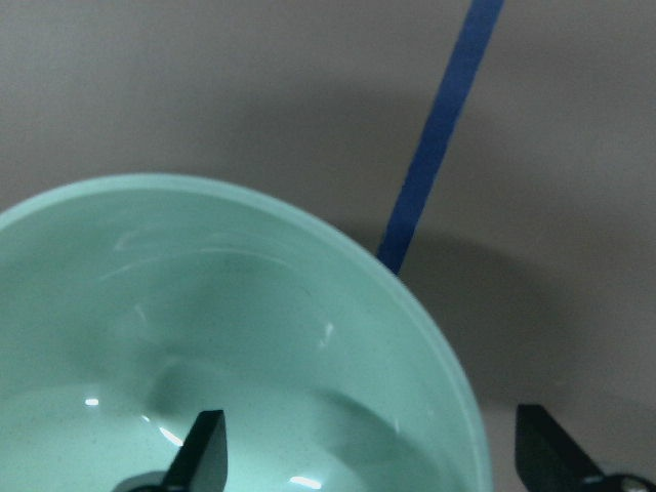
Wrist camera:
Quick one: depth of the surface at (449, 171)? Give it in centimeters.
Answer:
15.8 centimeters from the camera.
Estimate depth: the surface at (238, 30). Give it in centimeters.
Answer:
I'd say 15.7 centimeters.
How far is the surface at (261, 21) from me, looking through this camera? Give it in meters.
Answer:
The surface at (261, 21) sits about 0.156 meters away.
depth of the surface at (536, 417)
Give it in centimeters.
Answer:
Estimated at 13.4 centimeters.
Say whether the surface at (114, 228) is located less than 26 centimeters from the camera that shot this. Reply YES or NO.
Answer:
YES
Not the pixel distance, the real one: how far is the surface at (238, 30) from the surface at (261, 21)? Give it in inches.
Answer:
That's roughly 0.3 inches.
